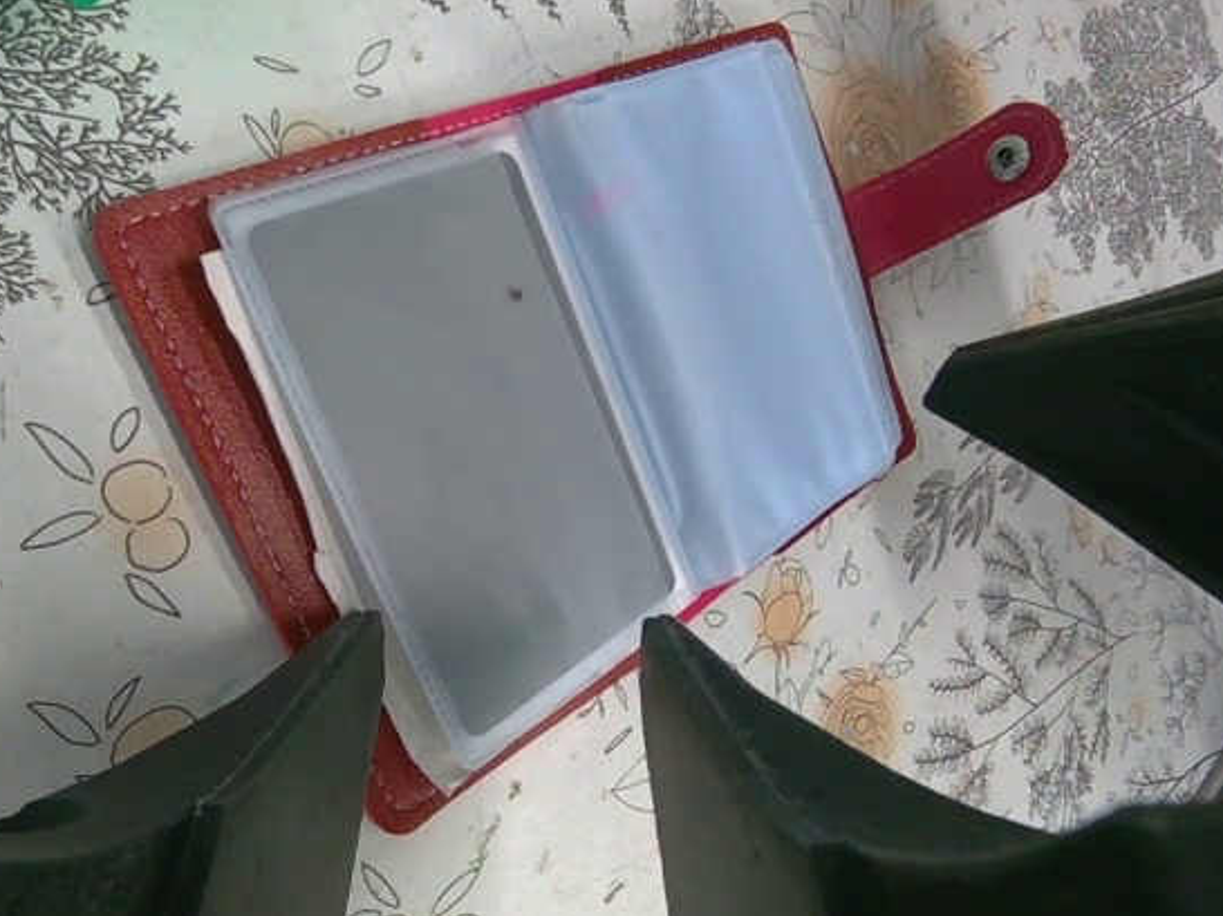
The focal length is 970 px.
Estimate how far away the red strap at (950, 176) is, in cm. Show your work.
Actual span ~ 2.0 cm
Opposite edges: (936, 149), (975, 225)
Span in pixels = sqrt((975 - 936)**2 + (225 - 149)**2) = 85 px
Depth = focal length * actual span / span in pixels = 970 * 2.0 / 85 = 22.8 cm
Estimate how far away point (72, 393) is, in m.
0.133
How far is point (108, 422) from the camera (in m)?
0.135
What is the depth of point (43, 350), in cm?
13.1
